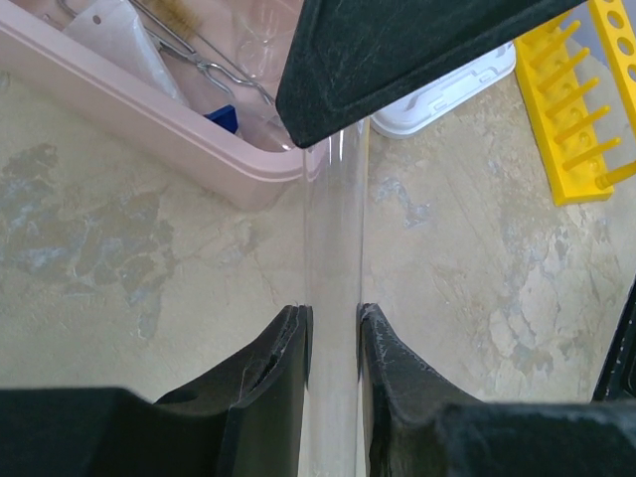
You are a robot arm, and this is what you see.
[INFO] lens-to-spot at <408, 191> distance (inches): 16.0
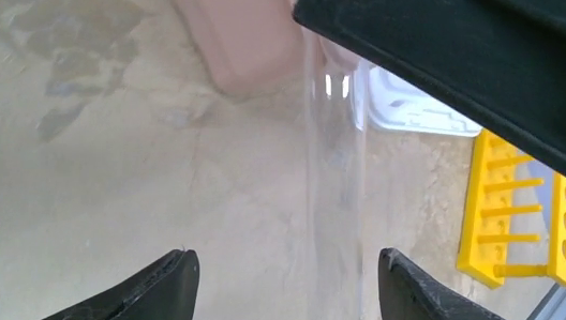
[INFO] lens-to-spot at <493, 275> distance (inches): 20.0
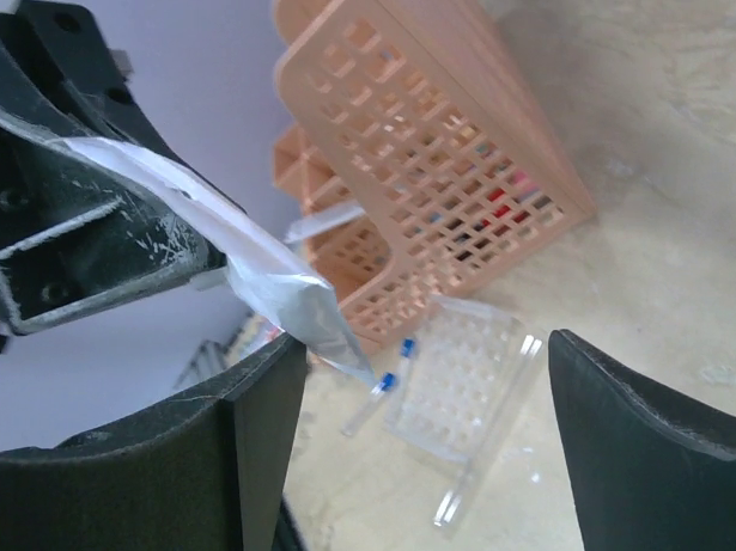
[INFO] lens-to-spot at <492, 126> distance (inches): 13.5
